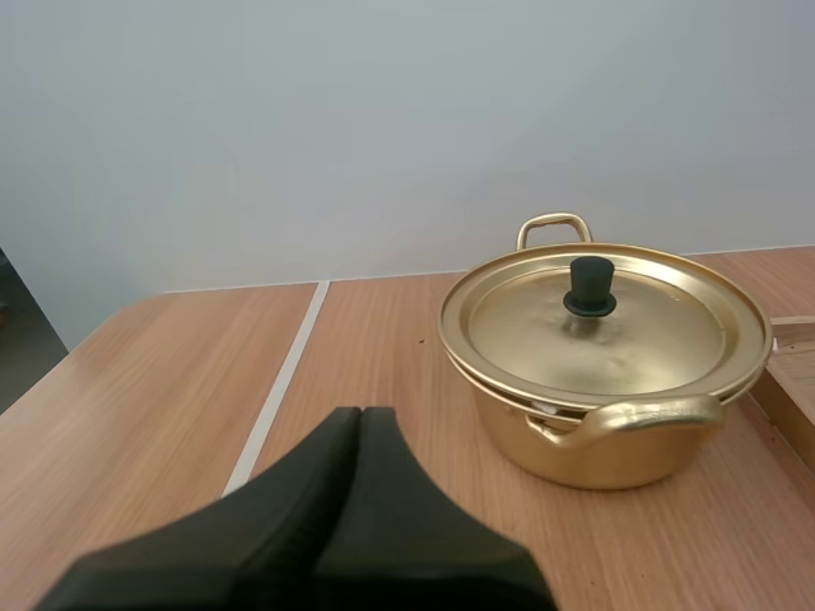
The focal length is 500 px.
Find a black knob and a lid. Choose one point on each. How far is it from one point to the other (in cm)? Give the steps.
Black knob: pixel (590, 298), depth: about 26.4 cm
Lid: pixel (532, 323), depth: about 27.0 cm
Difference across the image: about 3.3 cm
Depth difference = 27.0 - 26.4 = 0.6 cm
Distance = sqrt(difference across the image^2 + depth difference^2) = sqrt(3.3^2 + 0.6^2) = 3.4 cm
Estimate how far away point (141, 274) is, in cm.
52.3
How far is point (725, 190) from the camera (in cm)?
43.8
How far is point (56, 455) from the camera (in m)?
0.330
